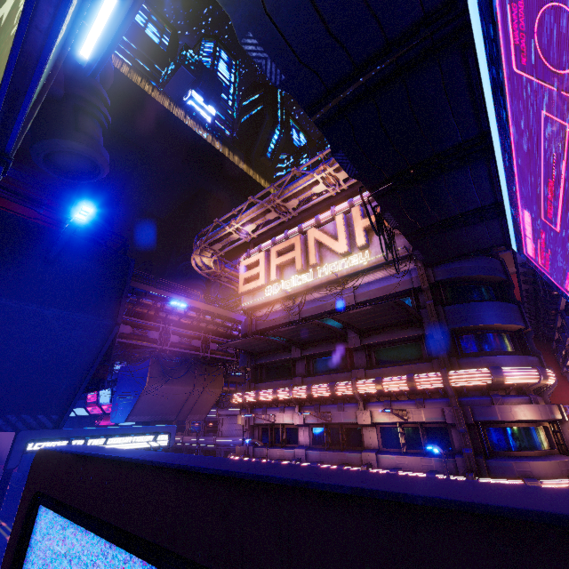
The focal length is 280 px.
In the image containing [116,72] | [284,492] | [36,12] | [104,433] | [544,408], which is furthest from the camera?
[116,72]

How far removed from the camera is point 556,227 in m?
8.72

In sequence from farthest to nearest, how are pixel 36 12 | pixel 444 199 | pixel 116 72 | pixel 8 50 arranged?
pixel 116 72
pixel 444 199
pixel 8 50
pixel 36 12

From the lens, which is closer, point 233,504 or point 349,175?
point 233,504

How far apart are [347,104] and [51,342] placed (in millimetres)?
11926

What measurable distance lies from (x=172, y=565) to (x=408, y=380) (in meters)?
17.0

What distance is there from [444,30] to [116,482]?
9865 mm

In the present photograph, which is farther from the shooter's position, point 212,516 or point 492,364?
point 492,364

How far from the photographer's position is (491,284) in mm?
17359

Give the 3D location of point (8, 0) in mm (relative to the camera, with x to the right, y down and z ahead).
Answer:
(-4734, -4871, 4879)

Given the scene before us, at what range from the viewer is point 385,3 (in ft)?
20.6

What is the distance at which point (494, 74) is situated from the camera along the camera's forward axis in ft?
21.1

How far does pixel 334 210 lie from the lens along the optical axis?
2336 centimetres

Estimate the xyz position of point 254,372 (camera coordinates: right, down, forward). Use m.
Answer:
(-2.62, 7.70, 25.03)

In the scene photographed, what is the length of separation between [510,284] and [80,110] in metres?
24.2

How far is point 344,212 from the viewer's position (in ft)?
75.9

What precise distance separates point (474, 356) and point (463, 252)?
18.9 feet

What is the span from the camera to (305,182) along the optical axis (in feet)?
71.9

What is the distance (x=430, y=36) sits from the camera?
6.88 metres

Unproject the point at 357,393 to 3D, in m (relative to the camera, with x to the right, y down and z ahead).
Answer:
(4.50, 6.68, 17.45)

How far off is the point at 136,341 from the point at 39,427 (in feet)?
56.0

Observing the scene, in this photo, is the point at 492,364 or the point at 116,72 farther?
the point at 116,72

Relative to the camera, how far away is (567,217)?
7.76m
